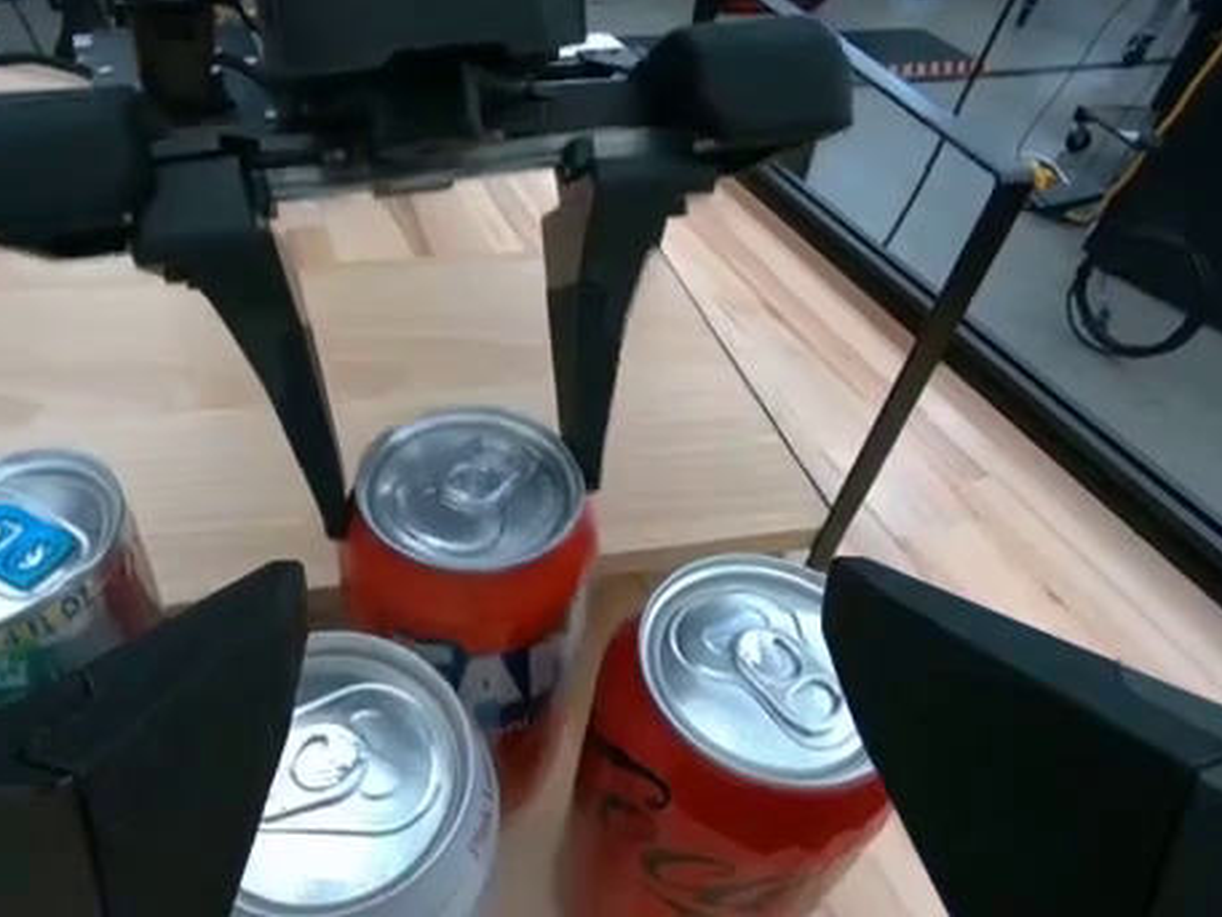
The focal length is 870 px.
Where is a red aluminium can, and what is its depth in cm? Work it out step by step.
Pixel: (466, 576)
Endpoints: (343, 562), (575, 617)
Span in pixels = sqrt((575 - 343)^2 + (617 - 562)^2) = 238 px
Physical span: about 5.6 cm
Depth = focal length * physical span / span in pixels = 870 * 5.6 / 238 = 20.5 cm
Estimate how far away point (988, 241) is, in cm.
22.7
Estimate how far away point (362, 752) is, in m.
0.153
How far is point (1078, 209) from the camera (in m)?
2.379
